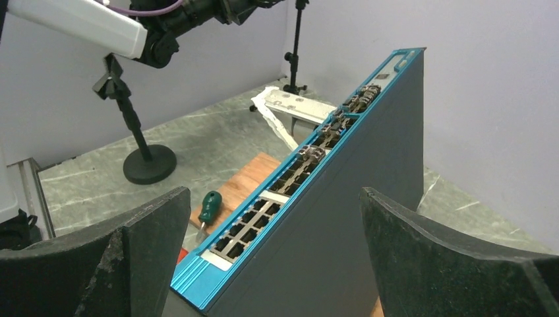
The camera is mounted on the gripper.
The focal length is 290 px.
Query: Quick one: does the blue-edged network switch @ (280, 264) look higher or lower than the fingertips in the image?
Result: lower
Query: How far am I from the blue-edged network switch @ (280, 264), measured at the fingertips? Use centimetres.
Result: 9 centimeters
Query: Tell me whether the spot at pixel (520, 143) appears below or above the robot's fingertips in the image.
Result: above
